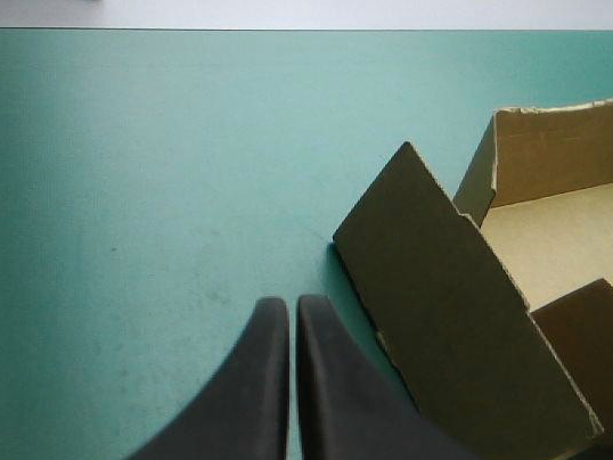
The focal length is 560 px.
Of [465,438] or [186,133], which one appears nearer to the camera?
[465,438]

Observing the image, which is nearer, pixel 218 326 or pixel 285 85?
pixel 218 326

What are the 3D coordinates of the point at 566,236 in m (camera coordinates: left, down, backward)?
(-0.214, 0.004, -0.478)

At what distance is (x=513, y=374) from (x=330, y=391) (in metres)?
0.233

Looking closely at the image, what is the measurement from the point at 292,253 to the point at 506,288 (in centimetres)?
16.3

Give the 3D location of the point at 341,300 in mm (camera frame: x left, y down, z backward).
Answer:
(-24, 48, -392)

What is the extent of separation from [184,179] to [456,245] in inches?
8.39

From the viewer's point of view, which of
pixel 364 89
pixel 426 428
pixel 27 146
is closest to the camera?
pixel 426 428

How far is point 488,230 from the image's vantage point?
0.460m

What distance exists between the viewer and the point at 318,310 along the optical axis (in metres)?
0.109

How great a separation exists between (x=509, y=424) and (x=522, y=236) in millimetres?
207

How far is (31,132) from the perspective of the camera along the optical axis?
41.5 cm

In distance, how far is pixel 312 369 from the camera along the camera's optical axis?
91 mm

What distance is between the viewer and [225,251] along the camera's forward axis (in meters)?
0.393

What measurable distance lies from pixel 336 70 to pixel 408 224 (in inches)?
10.59

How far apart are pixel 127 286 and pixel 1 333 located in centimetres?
7.3

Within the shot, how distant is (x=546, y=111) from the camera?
1.254ft

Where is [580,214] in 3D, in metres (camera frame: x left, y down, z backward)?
(-0.235, -0.014, -0.498)

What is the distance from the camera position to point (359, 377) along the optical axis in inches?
3.39

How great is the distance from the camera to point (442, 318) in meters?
0.325

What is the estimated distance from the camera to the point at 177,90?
0.483 m

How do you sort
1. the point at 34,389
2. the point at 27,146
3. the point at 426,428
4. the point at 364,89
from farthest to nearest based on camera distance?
the point at 364,89, the point at 27,146, the point at 34,389, the point at 426,428

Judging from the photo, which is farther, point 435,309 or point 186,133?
point 186,133
